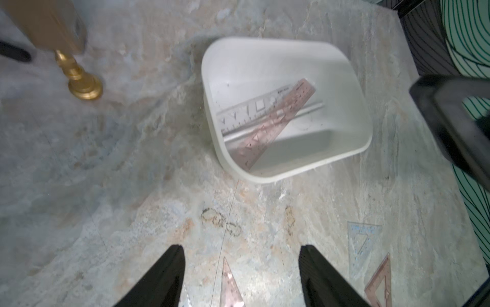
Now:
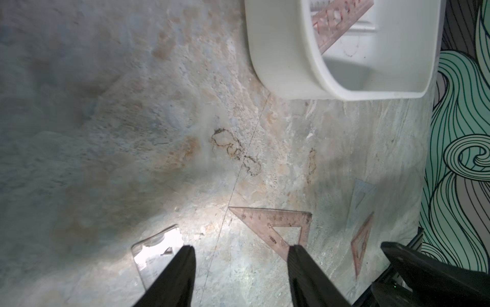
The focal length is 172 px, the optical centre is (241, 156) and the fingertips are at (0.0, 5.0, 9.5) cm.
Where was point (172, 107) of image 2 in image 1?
[175, 203]
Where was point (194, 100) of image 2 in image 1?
[187, 196]
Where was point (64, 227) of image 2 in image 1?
[120, 284]
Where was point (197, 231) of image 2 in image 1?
[197, 283]
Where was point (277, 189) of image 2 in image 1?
[259, 244]
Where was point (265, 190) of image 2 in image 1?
[248, 246]
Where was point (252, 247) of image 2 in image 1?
[243, 296]
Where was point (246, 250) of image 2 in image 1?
[238, 298]
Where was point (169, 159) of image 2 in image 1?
[175, 235]
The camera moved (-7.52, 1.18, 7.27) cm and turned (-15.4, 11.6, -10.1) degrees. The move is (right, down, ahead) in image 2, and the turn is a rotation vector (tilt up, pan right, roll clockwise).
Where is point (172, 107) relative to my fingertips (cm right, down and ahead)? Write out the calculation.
Same point in image 1: (175, 203)
Lens distortion: small
With the camera's turn undone = (175, 203) rotated by (15.4, -11.6, 10.1) degrees = (130, 142)
Disparity in x = 130 - 172 = -42 px
Pixels from centre = 130 - 241 = -111 px
Depth = (focal length * move right - pixels from centre * move ahead) / disparity = (172 * (-7.52) - (-111) * 7.27) / (-42) = (-1293.44 - (-806.97)) / (-42) = -486.47 / (-42) = 11.6 cm
Right of the camera ~ -4.6 cm
Down from the camera ~ -3.1 cm
From the fingertips = (right, down, depth) - fingertips = (-4.6, -3.1, 11.6) - (0.0, 5.0, 9.5) = (-4.6, -8.1, 2.1) cm
Would closing now pinch that exact spot? no
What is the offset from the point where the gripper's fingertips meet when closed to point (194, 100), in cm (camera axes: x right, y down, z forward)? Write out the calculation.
Same point in image 1: (187, 196)
Lens distortion: small
With the camera's turn undone = (187, 196) rotated by (15.4, -11.6, 10.1) degrees = (144, 137)
Disparity in x = 144 - 194 = -50 px
Pixels from centre = 144 - 241 = -97 px
Depth = (focal length * move right - pixels from centre * move ahead) / disparity = (172 * (-7.52) - (-97) * 7.27) / (-50) = (-1293.44 - (-705.19)) / (-50) = -588.25 / (-50) = 11.8 cm
Right of the camera ~ -3.2 cm
Down from the camera ~ -3.6 cm
From the fingertips = (right, down, depth) - fingertips = (-3.2, -3.6, 11.8) - (0.0, 5.0, 9.5) = (-3.2, -8.6, 2.3) cm
Would closing now pinch that exact spot? no
